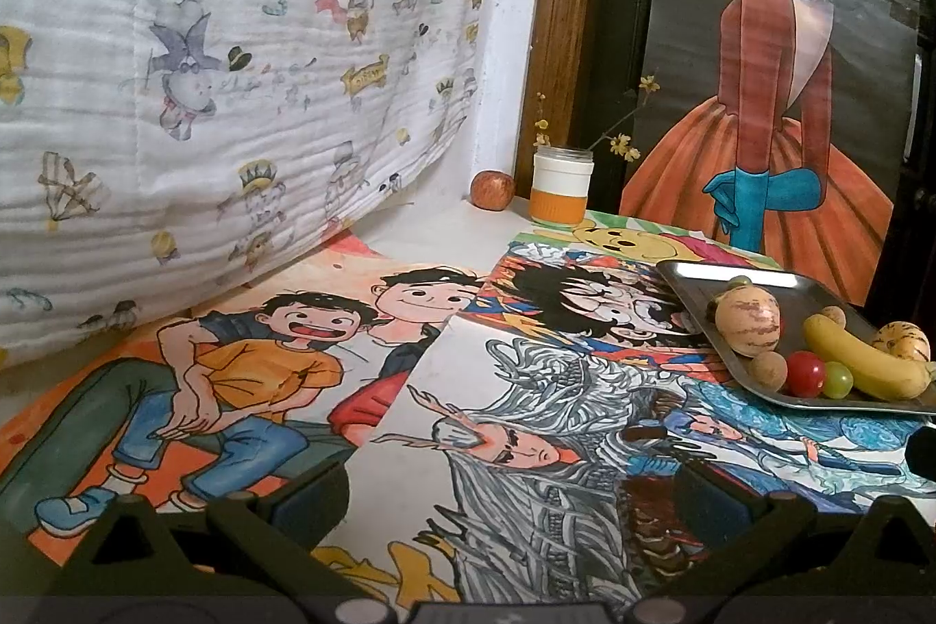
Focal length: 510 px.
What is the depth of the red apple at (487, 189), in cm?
73.7
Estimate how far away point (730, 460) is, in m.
0.213
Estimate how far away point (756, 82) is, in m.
0.816
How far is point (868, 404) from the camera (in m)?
0.266
